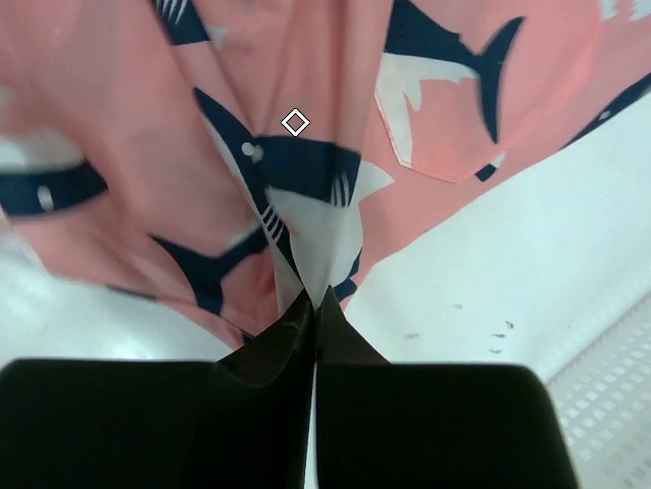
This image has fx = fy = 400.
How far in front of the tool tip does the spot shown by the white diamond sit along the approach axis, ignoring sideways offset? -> 0.063 metres.
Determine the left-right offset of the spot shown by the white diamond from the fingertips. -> Left by 0.010 metres.
